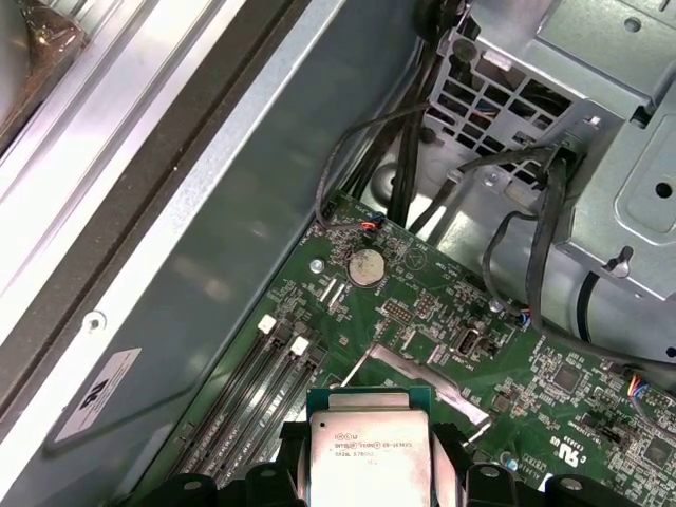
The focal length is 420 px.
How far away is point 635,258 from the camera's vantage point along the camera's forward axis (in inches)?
5.86

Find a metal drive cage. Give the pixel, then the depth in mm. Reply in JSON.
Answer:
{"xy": [592, 127], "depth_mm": 168}

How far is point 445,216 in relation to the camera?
0.25m

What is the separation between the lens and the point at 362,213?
0.24 metres

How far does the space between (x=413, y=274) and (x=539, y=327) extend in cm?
6.9

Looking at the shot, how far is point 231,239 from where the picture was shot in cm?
15.0

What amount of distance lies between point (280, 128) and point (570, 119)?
12.3cm

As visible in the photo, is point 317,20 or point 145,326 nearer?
point 317,20

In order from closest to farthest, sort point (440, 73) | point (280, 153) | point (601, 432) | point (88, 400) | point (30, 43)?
point (88, 400) → point (280, 153) → point (440, 73) → point (601, 432) → point (30, 43)

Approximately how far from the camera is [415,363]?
0.734ft

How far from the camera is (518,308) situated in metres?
0.22

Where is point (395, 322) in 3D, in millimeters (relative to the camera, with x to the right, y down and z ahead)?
(32, 35, 230)

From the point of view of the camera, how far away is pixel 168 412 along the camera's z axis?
20.4 centimetres

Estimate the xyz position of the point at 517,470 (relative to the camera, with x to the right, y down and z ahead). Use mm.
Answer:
(95, 111, 218)

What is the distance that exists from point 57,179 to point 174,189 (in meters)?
0.23

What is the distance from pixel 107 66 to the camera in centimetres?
27.7

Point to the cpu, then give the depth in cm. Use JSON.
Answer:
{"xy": [370, 457], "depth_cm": 14.5}

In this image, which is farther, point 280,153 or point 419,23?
point 419,23

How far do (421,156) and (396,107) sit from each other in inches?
1.34
